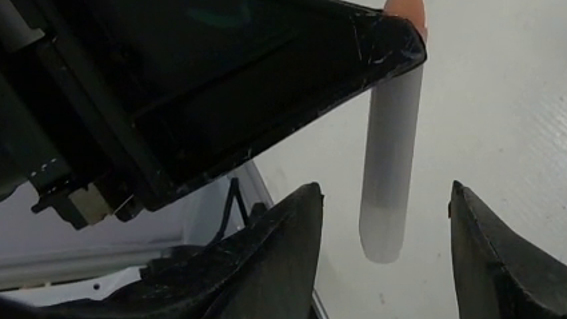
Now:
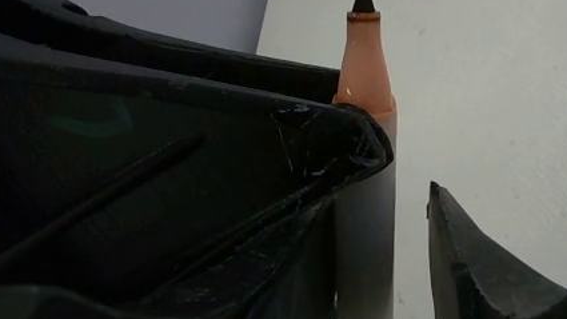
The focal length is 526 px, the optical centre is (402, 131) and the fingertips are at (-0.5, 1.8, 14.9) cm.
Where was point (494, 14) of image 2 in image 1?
[488, 30]
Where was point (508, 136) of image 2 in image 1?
[498, 144]
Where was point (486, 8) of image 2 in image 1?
[480, 24]
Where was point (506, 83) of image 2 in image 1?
[497, 94]
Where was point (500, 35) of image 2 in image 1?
[494, 50]
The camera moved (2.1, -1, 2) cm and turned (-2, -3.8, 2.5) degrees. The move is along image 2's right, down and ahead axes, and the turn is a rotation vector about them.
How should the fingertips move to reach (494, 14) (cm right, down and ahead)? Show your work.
Same point in image 1: (488, 30)
Lens distortion: small
Corrected for the turn = (488, 30) rotated by (2, 3.8, -2.5) degrees = (520, 5)
Disparity in x = 520 - 494 = 26 px
Pixels from centre = 520 - 402 = 118 px
Depth = (focal length * move right - pixels from centre * move ahead) / disparity = (526 * 2.1 - 118 * 2) / 26 = (1104.6 - 236) / 26 = 868.6 / 26 = 33.4 cm
Right of the camera = (x - centre x) * depth / focal length = (494 - 402) * 33.4 / 526 = 5.8 cm
Down from the camera = (y - centre y) * depth / focal length = (14 - 131) * 33.4 / 526 = -7.4 cm
Offset = (right, down, depth) - fingertips = (5.8, -7.4, 33.4) - (-0.5, 1.8, 14.9) = (6.3, -9.2, 18.5) cm
Between the fingers? no
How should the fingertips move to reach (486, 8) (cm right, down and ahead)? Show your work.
Same point in image 1: (480, 24)
Lens distortion: small
Corrected for the turn = (480, 24) rotated by (2, 3.8, -2.5) degrees = (512, -1)
Disparity in x = 512 - 486 = 26 px
Pixels from centre = 512 - 402 = 110 px
Depth = (focal length * move right - pixels from centre * move ahead) / disparity = (526 * 2.1 - 110 * 2) / 26 = (1104.6 - 220) / 26 = 884.6 / 26 = 34.0 cm
Right of the camera = (x - centre x) * depth / focal length = (486 - 402) * 34.0 / 526 = 5.4 cm
Down from the camera = (y - centre y) * depth / focal length = (8 - 131) * 34.0 / 526 = -8.0 cm
Offset = (right, down, depth) - fingertips = (5.4, -8.0, 34.0) - (-0.5, 1.8, 14.9) = (5.9, -9.8, 19.1) cm
Between the fingers? no
